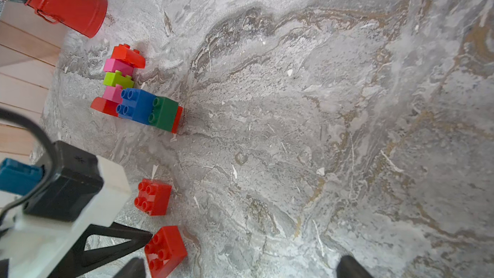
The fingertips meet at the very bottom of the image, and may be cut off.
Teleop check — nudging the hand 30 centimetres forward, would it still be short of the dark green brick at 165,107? No
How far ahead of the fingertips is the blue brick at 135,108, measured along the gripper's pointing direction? 17.1 centimetres
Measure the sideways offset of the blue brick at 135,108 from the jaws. Left by 11.6 centimetres
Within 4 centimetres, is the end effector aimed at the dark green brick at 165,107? No
